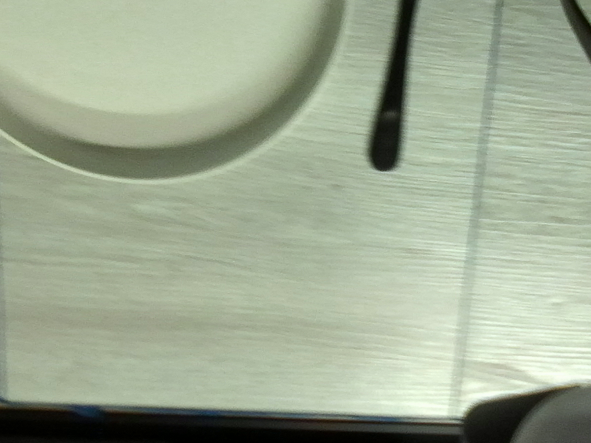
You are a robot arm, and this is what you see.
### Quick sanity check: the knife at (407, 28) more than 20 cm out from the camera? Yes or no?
yes

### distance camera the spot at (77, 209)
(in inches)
It's about 19.3 in away.

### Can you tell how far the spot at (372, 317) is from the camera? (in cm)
50.1 cm, roughly.

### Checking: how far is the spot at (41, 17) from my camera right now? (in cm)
The spot at (41, 17) sits about 46.0 cm away.

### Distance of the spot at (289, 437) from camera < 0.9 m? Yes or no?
yes

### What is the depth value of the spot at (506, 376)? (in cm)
Depth: 50.9 cm.

